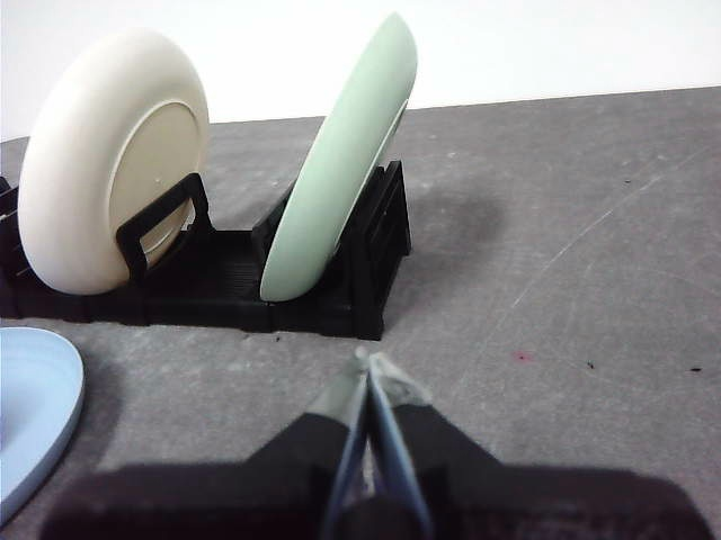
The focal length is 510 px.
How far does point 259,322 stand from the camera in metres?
0.352

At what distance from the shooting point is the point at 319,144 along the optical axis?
239 millimetres

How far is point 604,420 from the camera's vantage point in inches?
10.10

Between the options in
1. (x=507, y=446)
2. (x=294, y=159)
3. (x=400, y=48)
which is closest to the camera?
(x=507, y=446)

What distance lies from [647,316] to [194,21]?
75.2cm

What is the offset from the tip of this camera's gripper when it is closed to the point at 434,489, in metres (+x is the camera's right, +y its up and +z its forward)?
(0.008, -0.002, -0.069)

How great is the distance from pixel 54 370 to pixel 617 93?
2.341 ft

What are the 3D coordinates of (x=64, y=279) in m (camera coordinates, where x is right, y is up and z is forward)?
(-0.198, -0.007, 0.332)

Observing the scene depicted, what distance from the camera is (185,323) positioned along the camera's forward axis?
1.225 ft

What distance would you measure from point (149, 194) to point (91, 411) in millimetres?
155

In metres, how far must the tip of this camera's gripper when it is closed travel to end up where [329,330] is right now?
0.208

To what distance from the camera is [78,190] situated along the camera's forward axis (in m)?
0.299

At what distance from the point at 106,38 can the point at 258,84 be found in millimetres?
526

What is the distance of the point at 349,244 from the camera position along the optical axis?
0.296m

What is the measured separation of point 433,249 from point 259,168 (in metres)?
0.313

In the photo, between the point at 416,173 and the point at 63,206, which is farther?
the point at 416,173

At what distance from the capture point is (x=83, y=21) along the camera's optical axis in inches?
32.01

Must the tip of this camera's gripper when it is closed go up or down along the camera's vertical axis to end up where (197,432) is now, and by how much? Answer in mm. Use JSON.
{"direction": "down", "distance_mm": 67}

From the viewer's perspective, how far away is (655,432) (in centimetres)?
24.7

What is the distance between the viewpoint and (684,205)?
0.419 m

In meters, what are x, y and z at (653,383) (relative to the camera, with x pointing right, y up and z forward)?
(0.151, -0.061, 0.272)

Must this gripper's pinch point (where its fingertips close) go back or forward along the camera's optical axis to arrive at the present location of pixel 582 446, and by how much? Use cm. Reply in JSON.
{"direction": "forward", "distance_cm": 11.3}

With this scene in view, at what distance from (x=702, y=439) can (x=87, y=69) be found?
1.232 feet

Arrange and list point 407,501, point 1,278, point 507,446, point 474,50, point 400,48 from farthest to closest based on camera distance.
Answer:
point 474,50
point 1,278
point 400,48
point 507,446
point 407,501

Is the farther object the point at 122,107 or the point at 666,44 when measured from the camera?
the point at 666,44

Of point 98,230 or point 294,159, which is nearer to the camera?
point 98,230

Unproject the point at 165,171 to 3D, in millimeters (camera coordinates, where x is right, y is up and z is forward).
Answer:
(-153, 73, 383)
